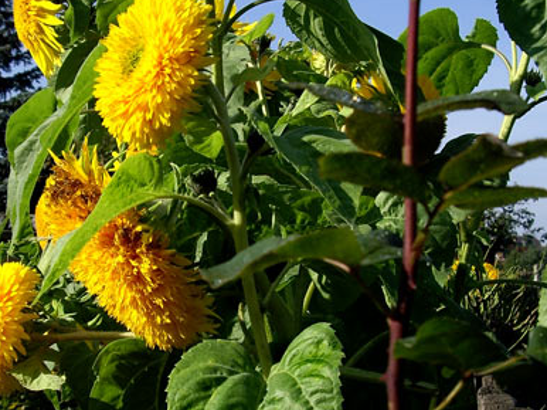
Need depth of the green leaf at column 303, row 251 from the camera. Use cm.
About 79.2cm.
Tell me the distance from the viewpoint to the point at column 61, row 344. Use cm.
120.6cm, roughly.
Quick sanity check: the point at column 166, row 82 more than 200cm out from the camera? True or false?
False
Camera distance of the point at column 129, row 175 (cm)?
The camera is 107.3cm from the point at column 129, row 175.
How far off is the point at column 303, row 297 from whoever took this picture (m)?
Looks like 1.186m.
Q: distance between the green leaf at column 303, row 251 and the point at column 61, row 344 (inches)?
18.3in or so.
